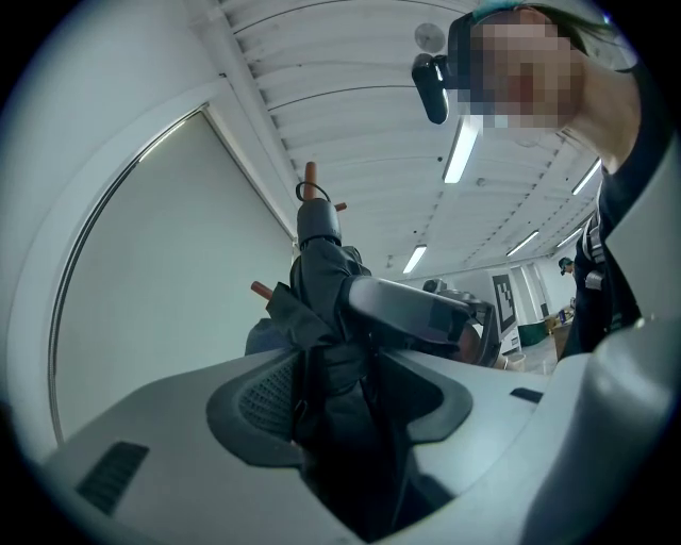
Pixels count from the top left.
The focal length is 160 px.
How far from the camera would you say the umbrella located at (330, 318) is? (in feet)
0.3
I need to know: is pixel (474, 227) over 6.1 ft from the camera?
Yes.
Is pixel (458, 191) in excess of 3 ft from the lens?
Yes.
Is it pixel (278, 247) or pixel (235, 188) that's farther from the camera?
pixel (278, 247)
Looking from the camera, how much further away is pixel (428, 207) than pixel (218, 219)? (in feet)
4.3
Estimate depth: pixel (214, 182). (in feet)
2.7
